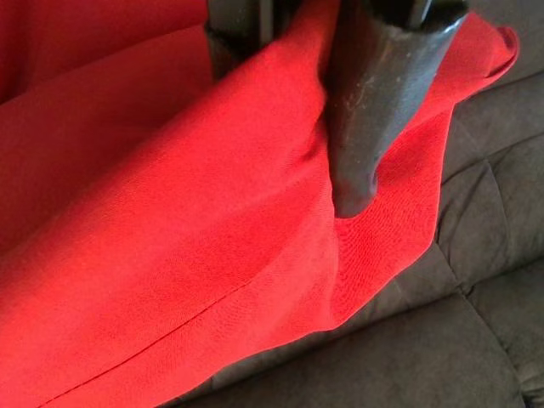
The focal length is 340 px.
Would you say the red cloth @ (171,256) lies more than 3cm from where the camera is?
yes

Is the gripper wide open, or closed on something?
Closed on something

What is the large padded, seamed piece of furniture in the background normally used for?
Sitting on

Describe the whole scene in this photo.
A dark gripper reaches in from the top and pinches a large piece of bright red fabric. The fabric drapes across the left and middle of the view, with a line of stitching near the bottom. Behind it is a grey-brown upholstered surface with visible seams, which looks like a couch.

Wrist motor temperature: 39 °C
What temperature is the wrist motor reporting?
The wrist motor is reporting 39 °C.

